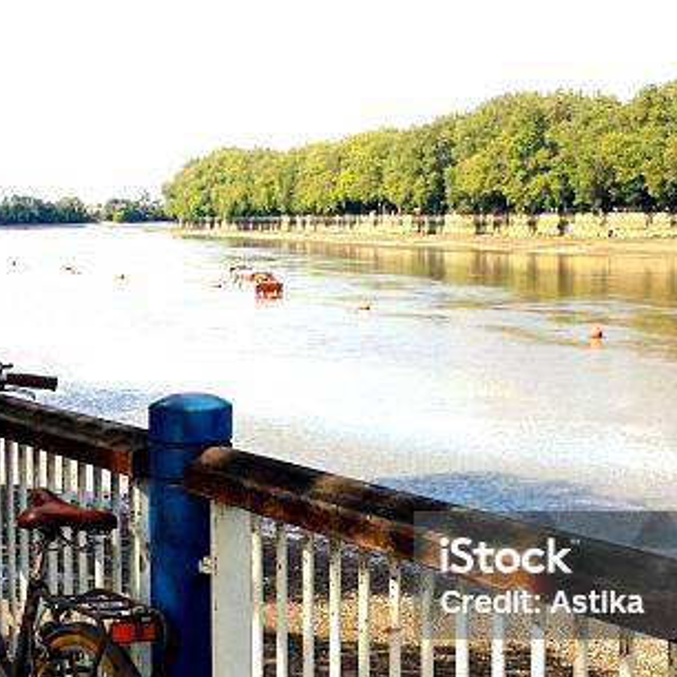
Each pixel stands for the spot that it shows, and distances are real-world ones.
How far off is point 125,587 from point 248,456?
128cm

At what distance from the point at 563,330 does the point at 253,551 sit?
44271 mm

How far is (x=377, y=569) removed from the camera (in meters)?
12.7

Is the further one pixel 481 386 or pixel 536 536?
pixel 481 386

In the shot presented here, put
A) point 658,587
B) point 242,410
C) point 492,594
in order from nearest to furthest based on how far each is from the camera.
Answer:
point 658,587 < point 492,594 < point 242,410

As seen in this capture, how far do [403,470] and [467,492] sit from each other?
1.90 metres

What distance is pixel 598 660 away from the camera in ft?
33.4

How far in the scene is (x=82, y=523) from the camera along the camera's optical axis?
12.8ft

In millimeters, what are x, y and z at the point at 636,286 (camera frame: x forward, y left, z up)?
(75712, -15124, 2639)

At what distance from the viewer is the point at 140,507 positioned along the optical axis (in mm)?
4239

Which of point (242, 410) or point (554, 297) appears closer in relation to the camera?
point (242, 410)

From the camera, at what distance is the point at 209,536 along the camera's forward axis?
3.93 metres

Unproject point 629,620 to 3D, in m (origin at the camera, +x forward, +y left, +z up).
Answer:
(2.61, -0.51, -0.50)

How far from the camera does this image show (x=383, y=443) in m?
23.6

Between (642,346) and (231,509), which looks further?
(642,346)

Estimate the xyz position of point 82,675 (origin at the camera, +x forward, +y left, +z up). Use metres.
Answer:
(3.87, 0.67, -0.89)

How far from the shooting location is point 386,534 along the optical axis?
3244mm

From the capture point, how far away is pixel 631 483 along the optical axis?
20463 mm

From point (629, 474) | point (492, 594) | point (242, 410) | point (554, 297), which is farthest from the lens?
point (554, 297)

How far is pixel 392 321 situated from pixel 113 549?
46.8 metres

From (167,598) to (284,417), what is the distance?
22.9m

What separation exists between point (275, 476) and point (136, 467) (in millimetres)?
641

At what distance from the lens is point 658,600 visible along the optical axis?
8.28 feet
